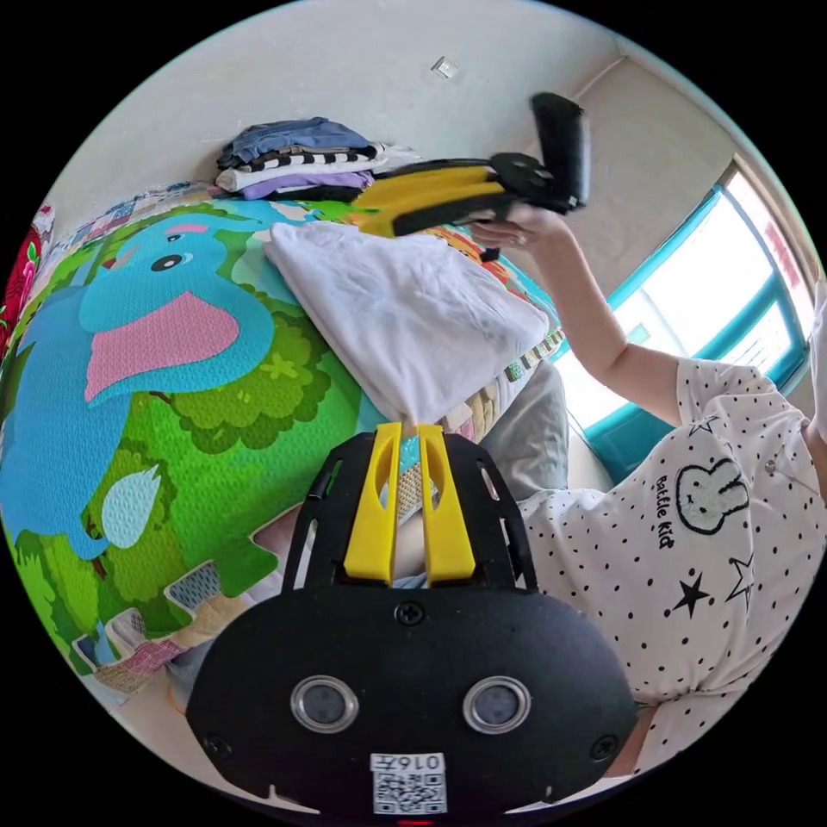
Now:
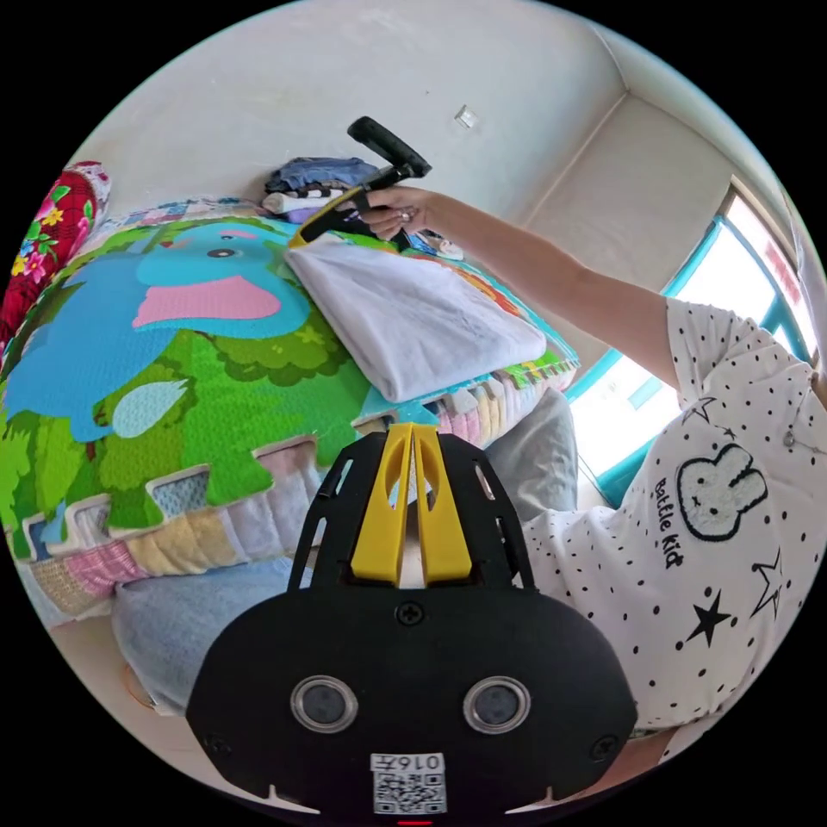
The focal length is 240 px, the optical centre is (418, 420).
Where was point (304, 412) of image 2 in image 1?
[290, 477]
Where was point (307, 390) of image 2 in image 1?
[287, 447]
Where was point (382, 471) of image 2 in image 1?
moved
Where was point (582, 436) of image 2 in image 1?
[571, 391]
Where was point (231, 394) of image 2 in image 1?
[207, 473]
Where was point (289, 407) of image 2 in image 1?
[272, 474]
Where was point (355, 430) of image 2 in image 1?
hidden
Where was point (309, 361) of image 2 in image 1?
[283, 405]
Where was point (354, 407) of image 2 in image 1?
hidden
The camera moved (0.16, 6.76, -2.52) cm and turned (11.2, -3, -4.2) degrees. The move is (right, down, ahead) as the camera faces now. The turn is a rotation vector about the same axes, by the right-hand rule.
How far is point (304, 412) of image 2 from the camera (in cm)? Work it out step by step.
Same point in image 1: (290, 477)
Lens distortion: too large to triangulate
Depth by eye: about 17.0 cm
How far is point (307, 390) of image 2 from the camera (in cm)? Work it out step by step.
Same point in image 1: (287, 447)
Lens distortion: too large to triangulate
Depth by eye: about 18.1 cm
